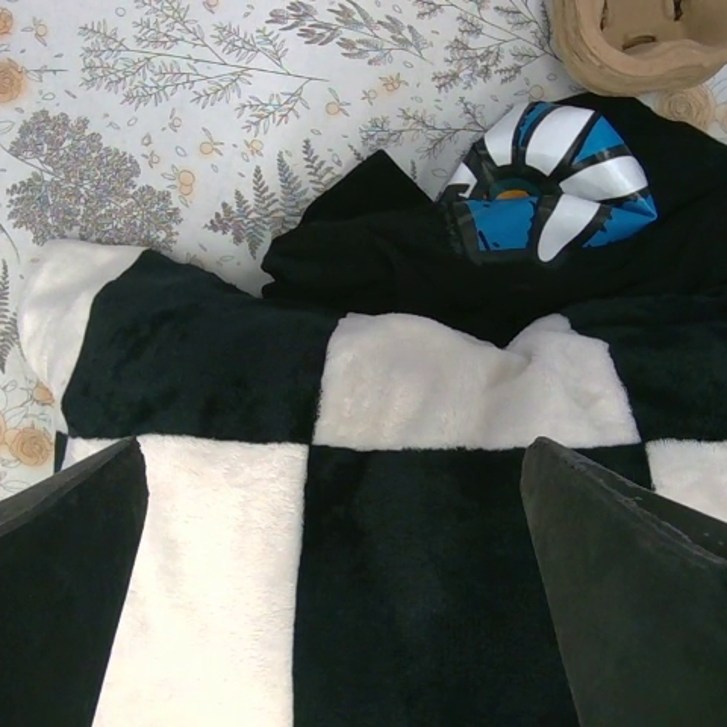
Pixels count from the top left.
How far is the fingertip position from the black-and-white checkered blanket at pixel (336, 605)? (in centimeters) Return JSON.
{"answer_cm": 15.3}
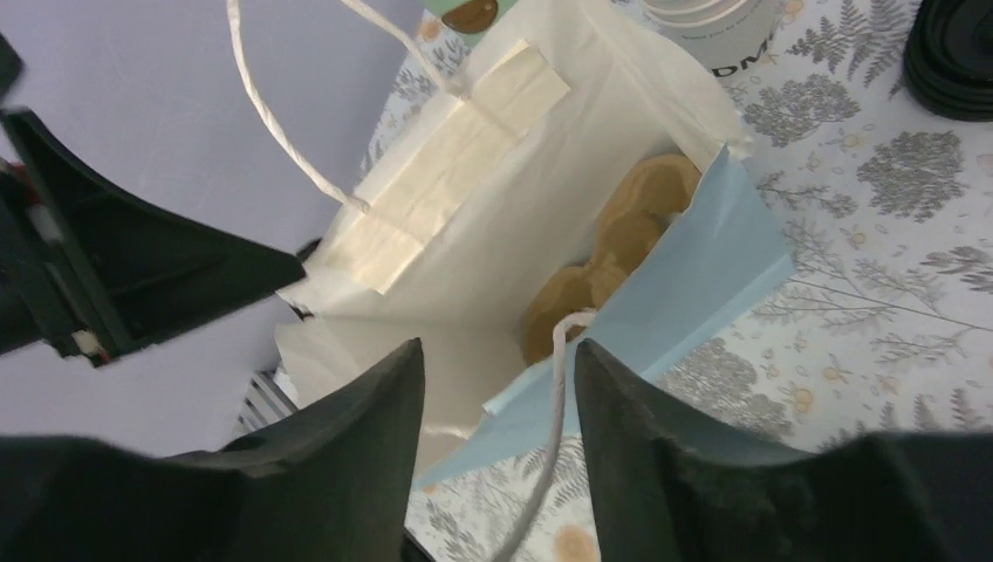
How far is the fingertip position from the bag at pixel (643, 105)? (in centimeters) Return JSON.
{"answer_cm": 22.4}
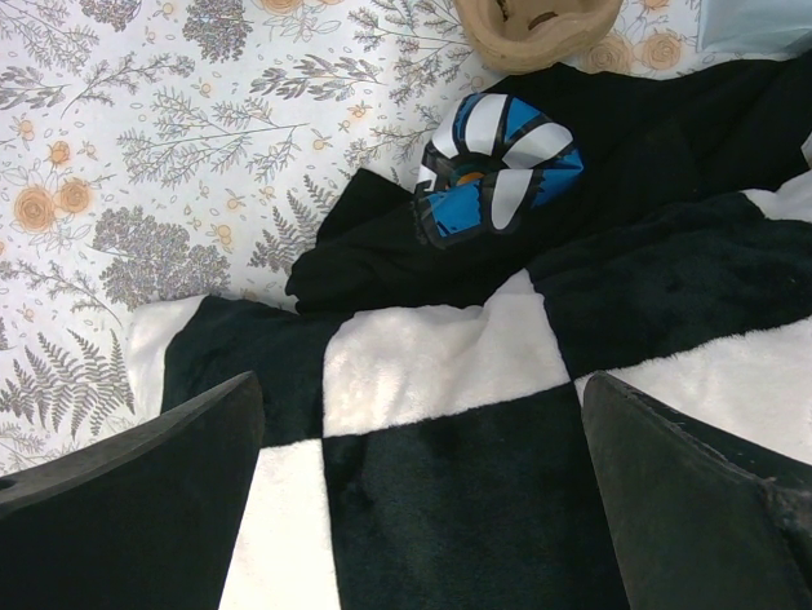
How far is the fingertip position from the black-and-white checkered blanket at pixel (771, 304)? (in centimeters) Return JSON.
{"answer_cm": 20.4}
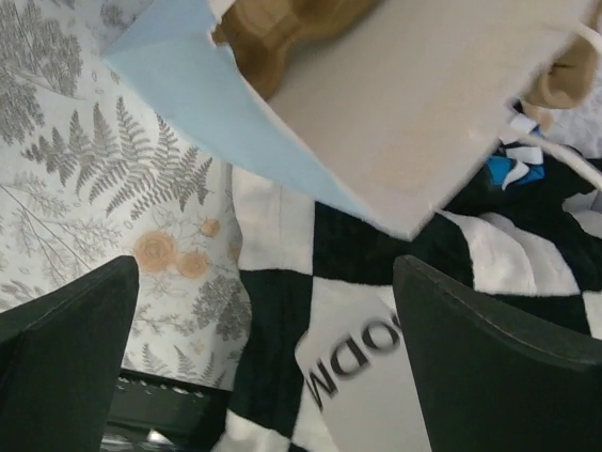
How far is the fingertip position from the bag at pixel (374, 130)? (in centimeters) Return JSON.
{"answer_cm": 14.8}
